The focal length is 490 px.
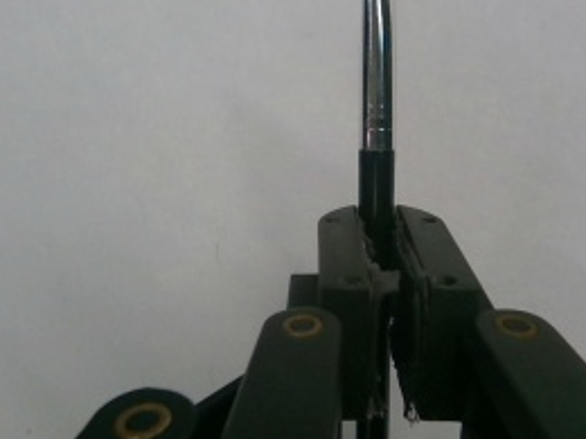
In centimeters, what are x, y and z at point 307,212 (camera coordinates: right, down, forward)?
(0.5, -0.2, 17.1)

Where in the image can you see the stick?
(375,82)

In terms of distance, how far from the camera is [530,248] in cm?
15.3

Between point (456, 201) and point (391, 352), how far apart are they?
89 millimetres

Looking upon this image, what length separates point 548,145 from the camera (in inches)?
6.44

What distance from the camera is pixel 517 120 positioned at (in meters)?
0.169

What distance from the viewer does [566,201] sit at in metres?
0.156

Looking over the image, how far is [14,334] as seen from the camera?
0.577 feet

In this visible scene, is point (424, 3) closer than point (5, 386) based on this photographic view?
No

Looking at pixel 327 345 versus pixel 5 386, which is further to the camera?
pixel 5 386

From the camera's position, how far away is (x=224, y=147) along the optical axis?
18.5 cm

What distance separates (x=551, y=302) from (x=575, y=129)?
0.206 ft

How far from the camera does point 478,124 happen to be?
0.171 m

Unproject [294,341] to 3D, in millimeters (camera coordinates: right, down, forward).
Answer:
(0, 17, 68)

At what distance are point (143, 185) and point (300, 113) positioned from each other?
0.211 ft

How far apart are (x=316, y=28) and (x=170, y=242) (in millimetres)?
102

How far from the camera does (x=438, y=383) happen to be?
76 mm

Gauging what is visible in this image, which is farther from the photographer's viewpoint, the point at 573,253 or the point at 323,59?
the point at 323,59
